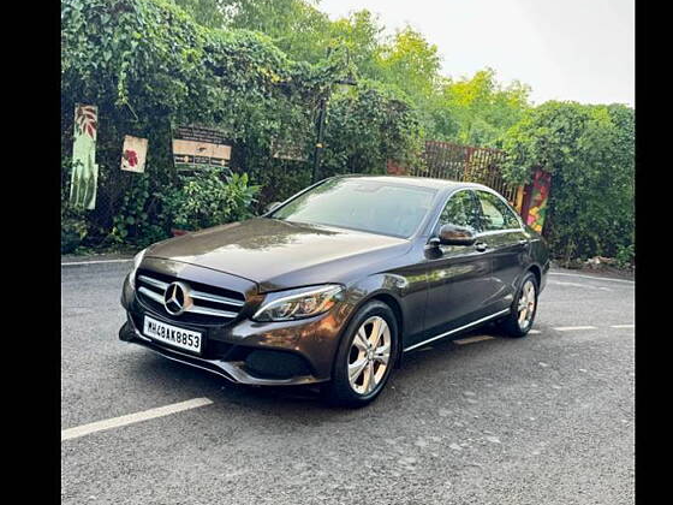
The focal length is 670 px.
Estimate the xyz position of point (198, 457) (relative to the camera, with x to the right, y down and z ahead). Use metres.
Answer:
(-0.71, 1.05, 3.46)

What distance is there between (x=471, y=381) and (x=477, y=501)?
1892mm

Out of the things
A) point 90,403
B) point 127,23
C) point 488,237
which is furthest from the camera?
point 127,23

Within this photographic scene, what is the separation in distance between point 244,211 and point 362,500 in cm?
770

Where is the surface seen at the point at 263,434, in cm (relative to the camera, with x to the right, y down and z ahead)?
(-41, 103, 379)

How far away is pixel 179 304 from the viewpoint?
4112mm

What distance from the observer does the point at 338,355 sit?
4.07 meters

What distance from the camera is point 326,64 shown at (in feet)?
38.8

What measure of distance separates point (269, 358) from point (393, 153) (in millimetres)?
9510

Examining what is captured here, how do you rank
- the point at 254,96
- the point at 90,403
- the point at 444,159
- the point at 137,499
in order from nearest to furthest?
the point at 137,499 → the point at 90,403 → the point at 254,96 → the point at 444,159

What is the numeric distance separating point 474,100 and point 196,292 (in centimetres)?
5006

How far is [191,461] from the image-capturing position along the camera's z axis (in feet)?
11.2

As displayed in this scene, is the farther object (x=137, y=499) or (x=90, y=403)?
(x=90, y=403)

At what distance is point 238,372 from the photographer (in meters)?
3.93

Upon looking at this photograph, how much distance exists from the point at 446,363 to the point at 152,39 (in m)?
6.33

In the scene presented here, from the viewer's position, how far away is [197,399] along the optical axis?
13.8ft

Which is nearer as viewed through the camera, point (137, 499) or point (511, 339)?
point (137, 499)

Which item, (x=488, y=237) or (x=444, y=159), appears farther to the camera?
(x=444, y=159)

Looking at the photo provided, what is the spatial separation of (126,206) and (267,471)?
23.9ft

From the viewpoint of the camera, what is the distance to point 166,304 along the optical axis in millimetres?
4165

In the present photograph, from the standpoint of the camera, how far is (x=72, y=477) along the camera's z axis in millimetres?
3148

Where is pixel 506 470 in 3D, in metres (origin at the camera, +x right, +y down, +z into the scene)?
(0.92, 1.18, 3.60)

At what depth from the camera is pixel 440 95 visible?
47.6m
